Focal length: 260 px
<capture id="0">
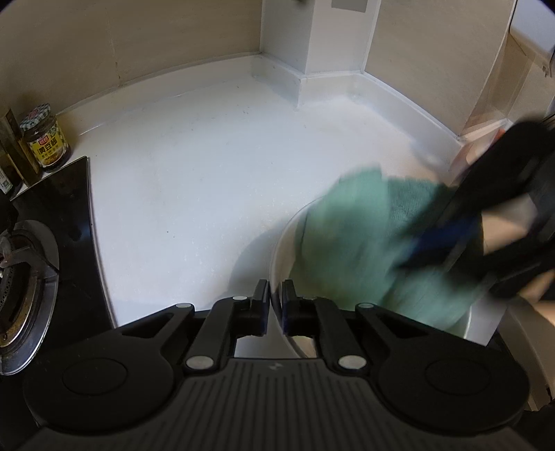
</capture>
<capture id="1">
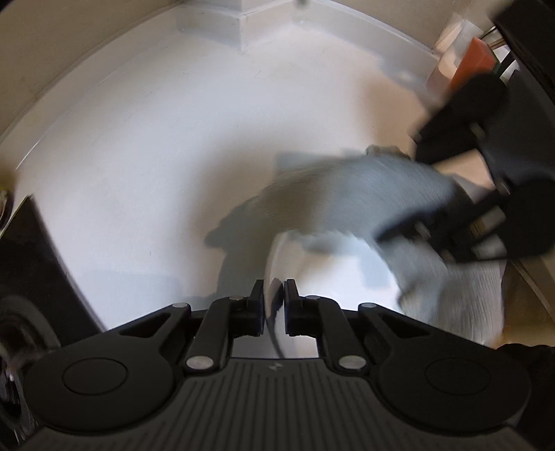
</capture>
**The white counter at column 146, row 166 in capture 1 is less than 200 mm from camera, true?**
no

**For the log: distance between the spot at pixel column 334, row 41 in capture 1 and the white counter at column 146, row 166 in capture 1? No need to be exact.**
approximately 348 mm

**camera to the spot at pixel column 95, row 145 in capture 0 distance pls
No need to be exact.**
approximately 328 mm

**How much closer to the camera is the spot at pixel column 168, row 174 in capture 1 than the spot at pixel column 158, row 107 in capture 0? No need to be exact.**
154 mm

